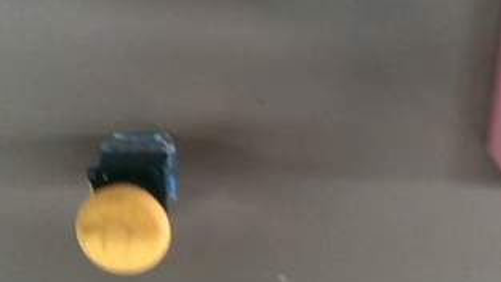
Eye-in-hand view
Confirm or deny: the yellow button is wider than 2 centimetres. -> yes
